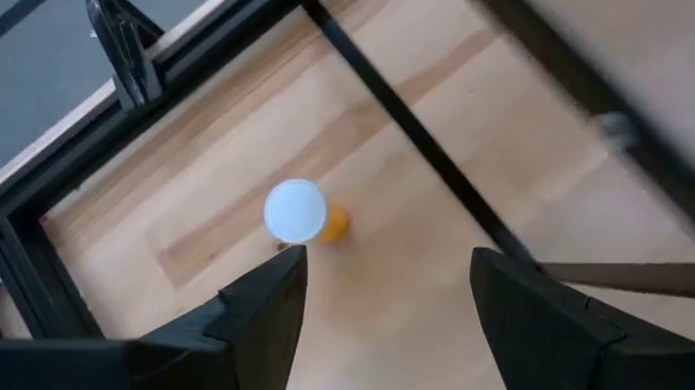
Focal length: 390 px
Of the two, the tiny orange bottle located at (300,214) and pixel (529,208), which one is farther back?
Pixel (529,208).
Tell me the distance from the camera to pixel (587,192).
20.1 centimetres.
I want to know how far pixel (351,254) is from the camera.
21.9 centimetres.
For this image, is pixel (145,268) less than 20 centimetres away from the camera? True or false?
False.
